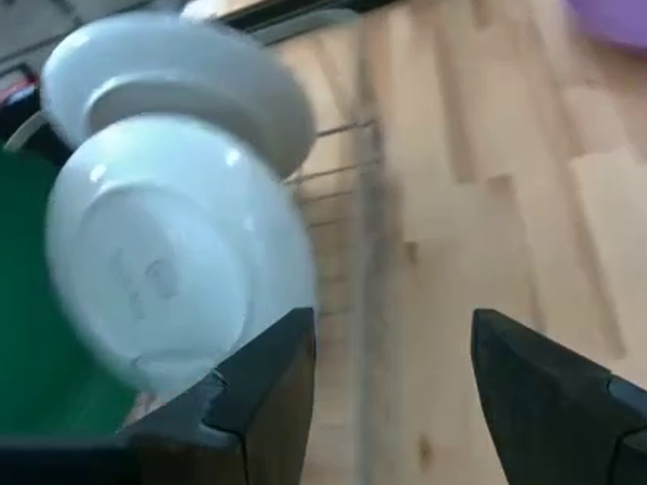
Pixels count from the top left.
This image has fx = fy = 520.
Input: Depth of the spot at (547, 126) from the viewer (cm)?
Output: around 39.9 cm
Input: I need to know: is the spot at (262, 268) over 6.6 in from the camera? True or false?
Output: true
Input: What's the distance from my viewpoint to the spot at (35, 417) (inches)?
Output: around 15.0 in
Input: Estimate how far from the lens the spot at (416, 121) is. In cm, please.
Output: around 46.1 cm
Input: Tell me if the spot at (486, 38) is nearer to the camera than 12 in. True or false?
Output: false
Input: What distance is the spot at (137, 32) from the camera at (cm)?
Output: around 32.6 cm
